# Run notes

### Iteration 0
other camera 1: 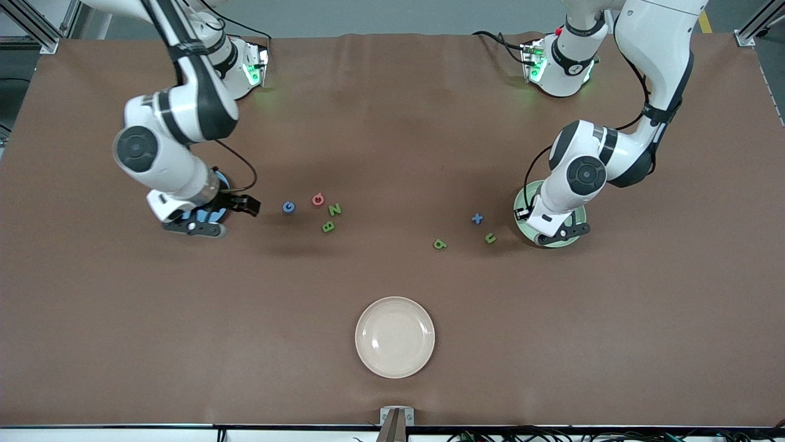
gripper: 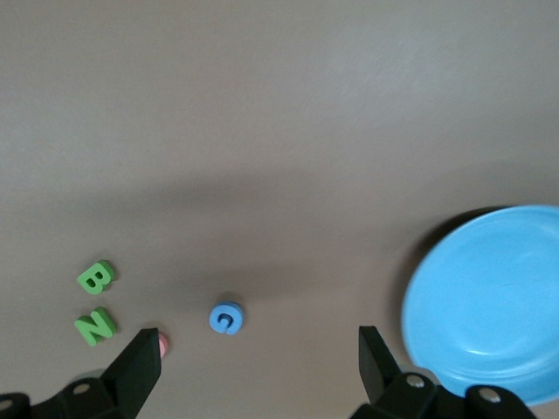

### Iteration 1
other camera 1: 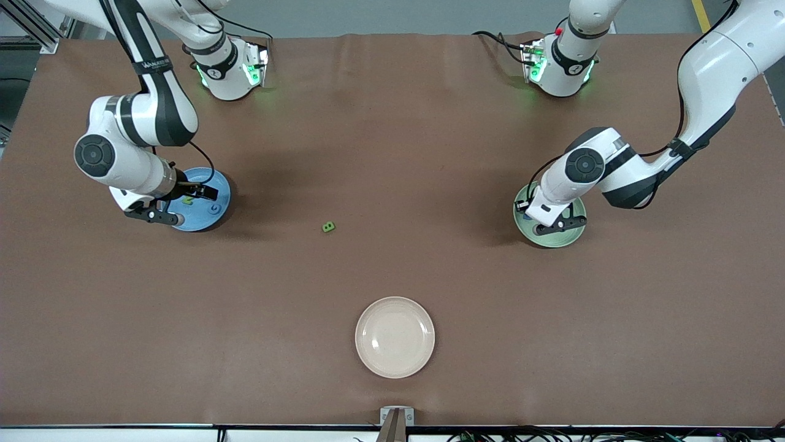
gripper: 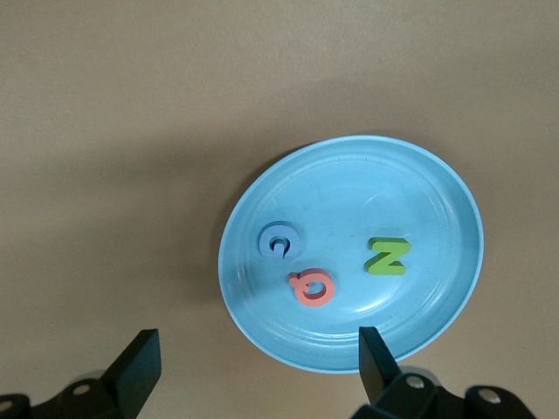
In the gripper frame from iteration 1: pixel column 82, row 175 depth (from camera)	0.242 m
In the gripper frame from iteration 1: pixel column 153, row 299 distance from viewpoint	0.279 m
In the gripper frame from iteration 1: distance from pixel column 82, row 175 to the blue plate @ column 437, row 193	0.259 m
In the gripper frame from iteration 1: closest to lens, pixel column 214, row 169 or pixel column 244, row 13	pixel column 244, row 13
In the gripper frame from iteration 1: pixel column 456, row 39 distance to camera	0.225 m
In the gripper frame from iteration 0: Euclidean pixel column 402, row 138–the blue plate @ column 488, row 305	0.183 m
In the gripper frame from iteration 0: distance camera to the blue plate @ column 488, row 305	0.322 m
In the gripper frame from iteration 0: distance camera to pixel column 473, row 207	0.307 m
